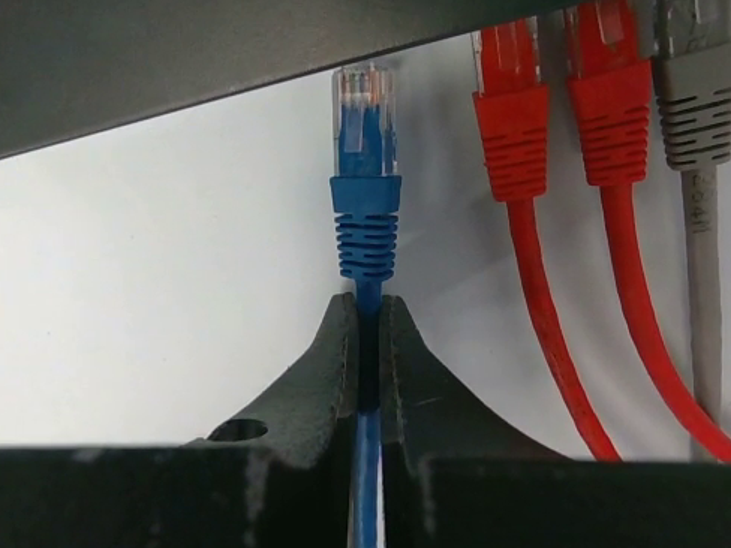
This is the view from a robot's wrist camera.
Tell me the distance between the camera and the switch near 184,36. Tell me briefly. The switch near 184,36 is at a depth of 110 millimetres.
How far off is the grey plug near 698,87 from whoever took this picture? Answer in a sentence. The grey plug near 698,87 appears at a camera distance of 113 millimetres.
Tell me the depth offset from the spot at pixel 707,20 to the spot at pixel 664,235. Answer in a sentence. With the spot at pixel 707,20 set to zero depth, the spot at pixel 664,235 sits at 27 millimetres.
I'm wondering how far the red plugs near 511,96 is from the spot at pixel 572,108. Answer in a sentence. Measured in 3D, the distance from the spot at pixel 572,108 to the red plugs near 511,96 is 13 millimetres.
If I'm looking through this camera, how far away is the spot at pixel 393,9? Answer in a sentence. The distance between the lens and the spot at pixel 393,9 is 105 millimetres.
